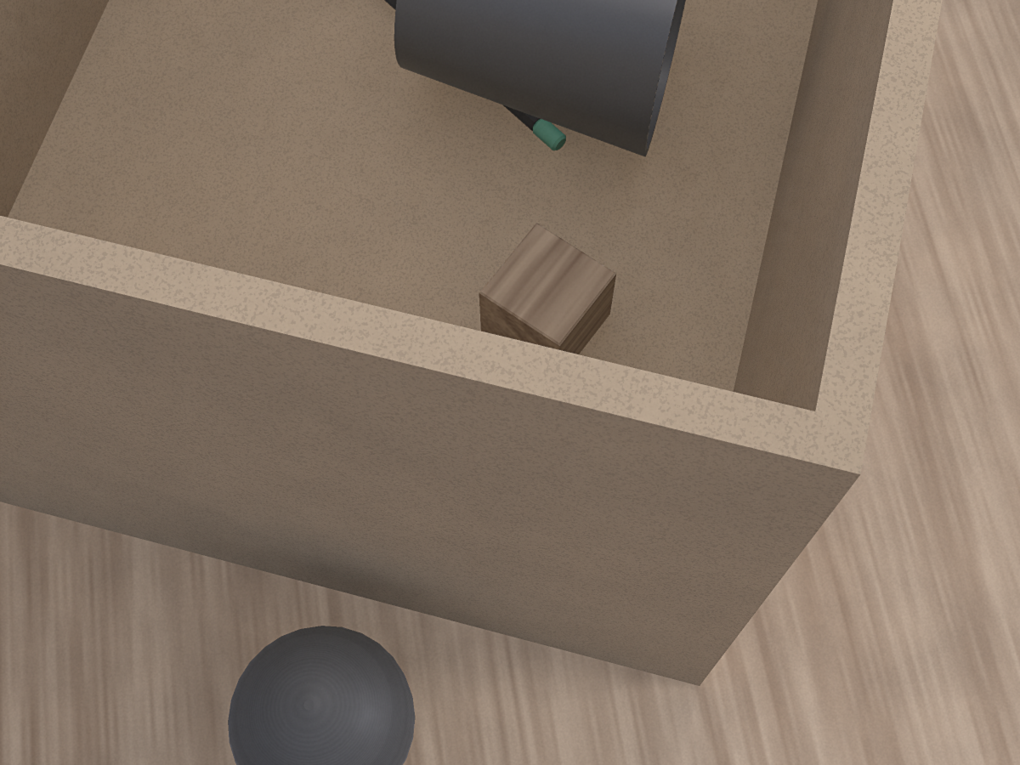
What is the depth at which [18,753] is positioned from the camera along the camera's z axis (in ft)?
1.412

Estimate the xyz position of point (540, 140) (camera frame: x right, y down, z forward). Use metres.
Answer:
(0.012, -0.094, 0.516)

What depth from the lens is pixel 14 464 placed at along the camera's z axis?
404mm

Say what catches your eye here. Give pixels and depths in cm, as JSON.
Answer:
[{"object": "ball", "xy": [321, 703], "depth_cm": 38.1}]

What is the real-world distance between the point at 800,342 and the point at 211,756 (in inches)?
9.78

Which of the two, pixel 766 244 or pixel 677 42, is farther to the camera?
pixel 677 42

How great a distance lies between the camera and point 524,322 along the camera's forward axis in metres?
0.449

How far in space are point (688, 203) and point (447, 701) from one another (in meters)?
0.206

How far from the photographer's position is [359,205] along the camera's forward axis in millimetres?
505

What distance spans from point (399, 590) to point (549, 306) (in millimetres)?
108

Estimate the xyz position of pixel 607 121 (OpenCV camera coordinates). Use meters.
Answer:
(0.034, -0.092, 0.468)

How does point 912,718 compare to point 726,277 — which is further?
point 726,277

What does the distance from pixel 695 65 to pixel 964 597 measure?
0.752ft

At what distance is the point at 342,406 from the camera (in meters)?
0.275

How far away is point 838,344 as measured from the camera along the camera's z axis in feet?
0.803

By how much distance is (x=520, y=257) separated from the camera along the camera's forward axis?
0.458 meters

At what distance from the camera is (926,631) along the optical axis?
44.5 cm
